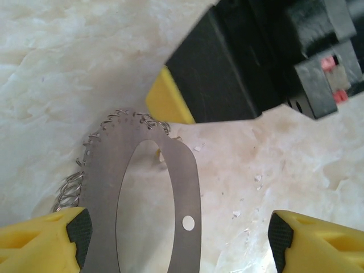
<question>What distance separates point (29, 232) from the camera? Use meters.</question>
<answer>0.07</answer>
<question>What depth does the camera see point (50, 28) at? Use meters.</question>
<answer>0.29</answer>
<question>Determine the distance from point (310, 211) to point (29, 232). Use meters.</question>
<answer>0.25</answer>
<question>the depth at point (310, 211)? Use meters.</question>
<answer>0.23</answer>
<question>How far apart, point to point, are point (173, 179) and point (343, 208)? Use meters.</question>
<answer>0.21</answer>
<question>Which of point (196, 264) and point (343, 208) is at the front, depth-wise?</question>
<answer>point (196, 264)</answer>
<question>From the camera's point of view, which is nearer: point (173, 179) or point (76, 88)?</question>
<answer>point (173, 179)</answer>
